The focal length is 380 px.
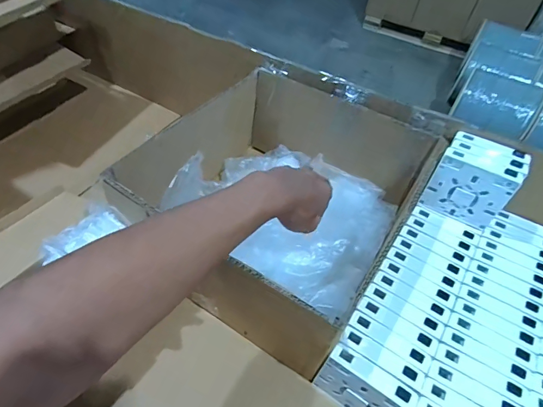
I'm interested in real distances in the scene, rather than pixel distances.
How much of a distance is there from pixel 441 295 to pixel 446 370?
8.4cm

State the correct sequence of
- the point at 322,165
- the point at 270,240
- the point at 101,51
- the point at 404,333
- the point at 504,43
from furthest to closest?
the point at 504,43
the point at 101,51
the point at 322,165
the point at 270,240
the point at 404,333

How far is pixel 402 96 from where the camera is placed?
236.2 centimetres

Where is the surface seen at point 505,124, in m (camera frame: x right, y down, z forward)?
(1.128, -0.382, 1.916)

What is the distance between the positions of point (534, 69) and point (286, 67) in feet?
6.812

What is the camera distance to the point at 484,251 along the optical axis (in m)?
0.488

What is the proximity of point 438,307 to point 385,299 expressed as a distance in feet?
0.188

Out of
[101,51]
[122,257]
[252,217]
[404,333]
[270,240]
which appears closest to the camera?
[122,257]

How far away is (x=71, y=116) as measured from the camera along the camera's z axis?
0.741m

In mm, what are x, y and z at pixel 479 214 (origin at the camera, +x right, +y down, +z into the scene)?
(261, 14, 496)

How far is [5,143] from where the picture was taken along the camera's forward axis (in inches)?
25.75

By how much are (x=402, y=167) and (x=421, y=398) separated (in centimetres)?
32.3

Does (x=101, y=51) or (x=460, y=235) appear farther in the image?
(x=101, y=51)

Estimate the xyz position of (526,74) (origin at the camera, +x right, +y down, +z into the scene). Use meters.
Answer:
(1.307, -0.663, 2.039)

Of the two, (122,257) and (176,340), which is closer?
(122,257)

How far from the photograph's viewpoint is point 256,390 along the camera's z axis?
423 millimetres

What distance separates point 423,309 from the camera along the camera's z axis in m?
0.423

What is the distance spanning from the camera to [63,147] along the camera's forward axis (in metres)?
0.762

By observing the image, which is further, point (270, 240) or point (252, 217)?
point (270, 240)

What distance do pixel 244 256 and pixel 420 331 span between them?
20.6cm

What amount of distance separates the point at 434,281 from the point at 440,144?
18.3 centimetres

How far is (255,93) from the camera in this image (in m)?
0.622

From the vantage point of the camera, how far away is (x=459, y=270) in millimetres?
462
